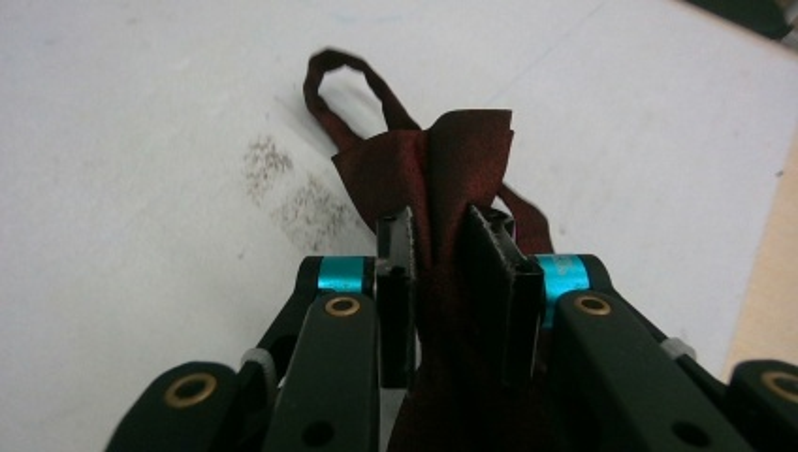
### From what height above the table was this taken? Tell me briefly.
It's 4.7 inches up.

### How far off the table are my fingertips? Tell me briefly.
The tips are 1.0 inches up.

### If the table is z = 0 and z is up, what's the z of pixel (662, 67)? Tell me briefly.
It's 0.0 inches up.

